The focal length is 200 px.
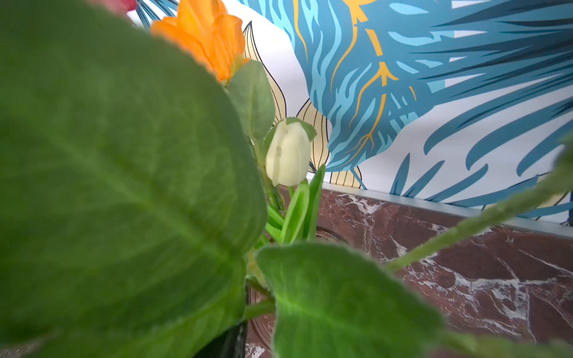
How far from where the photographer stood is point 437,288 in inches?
12.40

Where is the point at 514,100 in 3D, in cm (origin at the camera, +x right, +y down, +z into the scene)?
(31.5, -9.5, 27.2)

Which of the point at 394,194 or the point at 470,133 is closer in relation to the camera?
the point at 470,133

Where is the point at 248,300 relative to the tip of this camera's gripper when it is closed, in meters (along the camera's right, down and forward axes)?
(-0.031, 0.054, 0.086)

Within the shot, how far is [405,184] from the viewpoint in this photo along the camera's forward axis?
1.424 feet

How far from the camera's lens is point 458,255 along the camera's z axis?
0.336 metres

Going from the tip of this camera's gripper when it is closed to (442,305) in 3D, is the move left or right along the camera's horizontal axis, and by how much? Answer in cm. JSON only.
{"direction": "right", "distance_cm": 24.0}

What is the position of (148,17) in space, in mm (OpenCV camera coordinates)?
(-298, -330, 449)

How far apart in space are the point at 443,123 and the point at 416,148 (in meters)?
0.059

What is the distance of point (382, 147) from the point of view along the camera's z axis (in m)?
0.403

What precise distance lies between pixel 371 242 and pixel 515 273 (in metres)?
0.199

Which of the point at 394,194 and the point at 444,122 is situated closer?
the point at 444,122

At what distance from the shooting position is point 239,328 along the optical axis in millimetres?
75

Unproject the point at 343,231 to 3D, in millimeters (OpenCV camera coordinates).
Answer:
(128, 107, 418)

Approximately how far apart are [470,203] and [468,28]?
0.299 m

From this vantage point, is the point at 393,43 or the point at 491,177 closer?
the point at 393,43

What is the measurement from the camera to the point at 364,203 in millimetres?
448

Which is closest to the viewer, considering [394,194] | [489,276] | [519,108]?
[519,108]

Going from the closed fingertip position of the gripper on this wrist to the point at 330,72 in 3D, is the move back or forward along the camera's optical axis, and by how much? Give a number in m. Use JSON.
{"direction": "forward", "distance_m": 0.260}

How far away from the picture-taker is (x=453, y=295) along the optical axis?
304 mm

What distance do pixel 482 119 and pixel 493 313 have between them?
0.259 metres

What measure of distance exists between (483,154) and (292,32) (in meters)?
0.368

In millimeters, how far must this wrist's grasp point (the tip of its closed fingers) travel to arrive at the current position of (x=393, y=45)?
341

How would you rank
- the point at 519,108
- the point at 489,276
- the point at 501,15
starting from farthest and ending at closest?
the point at 489,276, the point at 519,108, the point at 501,15

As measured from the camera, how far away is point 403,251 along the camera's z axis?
36.3cm

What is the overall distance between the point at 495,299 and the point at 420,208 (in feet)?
0.537

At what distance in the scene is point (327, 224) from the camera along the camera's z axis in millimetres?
437
